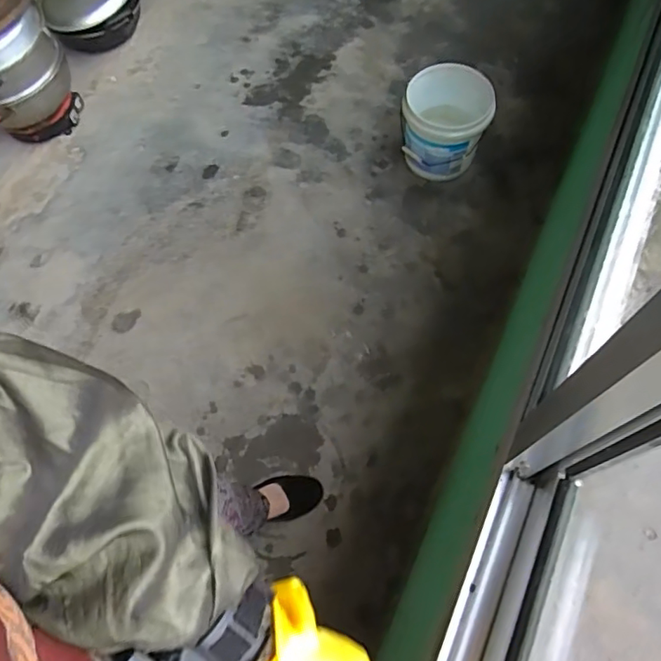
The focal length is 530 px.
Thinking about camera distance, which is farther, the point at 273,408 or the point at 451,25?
the point at 451,25

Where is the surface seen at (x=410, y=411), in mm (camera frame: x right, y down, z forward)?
(173, 174, 1149)

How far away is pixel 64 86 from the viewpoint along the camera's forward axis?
1423 millimetres

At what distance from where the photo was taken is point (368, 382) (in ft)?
3.879

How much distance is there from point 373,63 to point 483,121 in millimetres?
503

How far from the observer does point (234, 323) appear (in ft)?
4.123

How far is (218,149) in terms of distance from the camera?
4.827ft

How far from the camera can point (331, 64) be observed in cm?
158.5

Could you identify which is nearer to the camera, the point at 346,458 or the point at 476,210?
the point at 346,458

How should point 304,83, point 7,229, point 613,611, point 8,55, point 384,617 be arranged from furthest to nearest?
point 304,83 → point 7,229 → point 8,55 → point 613,611 → point 384,617

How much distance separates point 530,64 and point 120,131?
1.214 meters

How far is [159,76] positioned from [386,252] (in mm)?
894

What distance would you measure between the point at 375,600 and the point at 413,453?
0.292 metres

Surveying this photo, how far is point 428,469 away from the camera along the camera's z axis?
1.123 m

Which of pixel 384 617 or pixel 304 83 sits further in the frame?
pixel 304 83

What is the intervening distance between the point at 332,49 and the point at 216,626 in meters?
1.638

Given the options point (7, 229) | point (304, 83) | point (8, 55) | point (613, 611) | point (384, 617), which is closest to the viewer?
point (384, 617)

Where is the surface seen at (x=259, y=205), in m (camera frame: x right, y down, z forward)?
(-0.183, -0.326, 1.388)

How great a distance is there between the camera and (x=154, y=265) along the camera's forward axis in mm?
1340

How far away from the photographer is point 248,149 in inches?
57.82

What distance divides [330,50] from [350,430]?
1155mm

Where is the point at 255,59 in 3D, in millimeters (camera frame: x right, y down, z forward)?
(-224, -812, 1601)

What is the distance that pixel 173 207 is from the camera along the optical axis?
4.617 feet
